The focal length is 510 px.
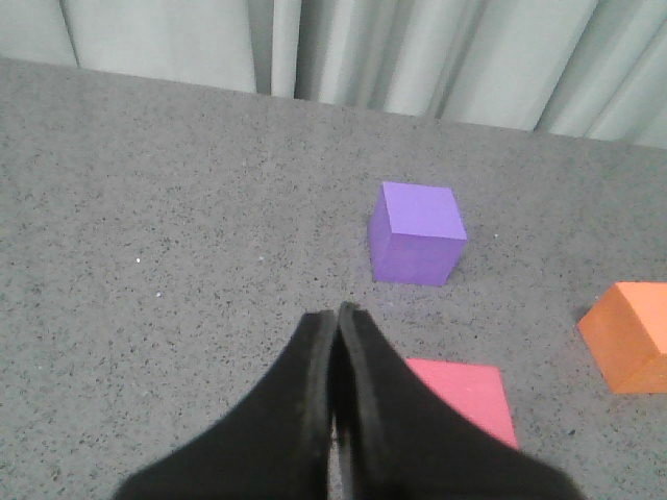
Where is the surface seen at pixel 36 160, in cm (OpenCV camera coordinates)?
(-26.6, -5.9, 46.0)

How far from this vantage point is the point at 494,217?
0.51 meters

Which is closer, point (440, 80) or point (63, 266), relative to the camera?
point (63, 266)

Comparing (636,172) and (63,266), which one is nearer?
(63,266)

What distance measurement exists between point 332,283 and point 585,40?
42.7 centimetres

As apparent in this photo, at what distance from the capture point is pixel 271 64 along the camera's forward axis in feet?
1.95

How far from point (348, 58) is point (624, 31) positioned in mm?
301

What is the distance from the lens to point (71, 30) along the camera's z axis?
55.8 cm

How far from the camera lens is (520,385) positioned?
0.38 m

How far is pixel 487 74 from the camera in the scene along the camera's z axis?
1.999ft

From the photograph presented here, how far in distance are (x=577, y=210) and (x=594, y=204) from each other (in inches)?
1.09

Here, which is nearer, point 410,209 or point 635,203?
point 410,209

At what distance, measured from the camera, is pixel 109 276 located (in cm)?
38.7

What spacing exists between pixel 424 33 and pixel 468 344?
1.126 feet

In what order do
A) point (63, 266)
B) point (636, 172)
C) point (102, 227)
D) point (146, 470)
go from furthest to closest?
point (636, 172) > point (102, 227) > point (63, 266) > point (146, 470)

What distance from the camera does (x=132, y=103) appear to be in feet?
1.79

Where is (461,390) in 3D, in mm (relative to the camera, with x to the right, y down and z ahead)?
(74, 96, 300)

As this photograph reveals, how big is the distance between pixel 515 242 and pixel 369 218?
0.14m

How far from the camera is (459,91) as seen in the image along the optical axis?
64.0cm

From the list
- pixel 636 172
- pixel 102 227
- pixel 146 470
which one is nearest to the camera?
pixel 146 470

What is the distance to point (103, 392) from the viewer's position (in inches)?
12.81

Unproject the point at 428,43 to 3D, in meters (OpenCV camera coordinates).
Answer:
(0.104, -0.203, 0.567)

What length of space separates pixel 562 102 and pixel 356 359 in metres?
0.64
